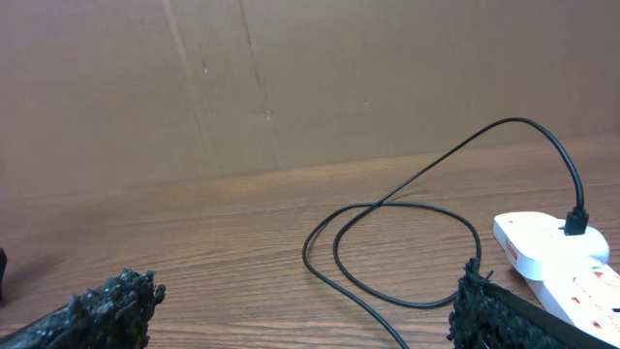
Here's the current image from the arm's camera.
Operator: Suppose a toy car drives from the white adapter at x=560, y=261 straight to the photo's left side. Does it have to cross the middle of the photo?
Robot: Yes.
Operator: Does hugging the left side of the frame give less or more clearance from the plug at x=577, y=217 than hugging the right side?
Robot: More.
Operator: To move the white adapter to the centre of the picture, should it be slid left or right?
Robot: Left.
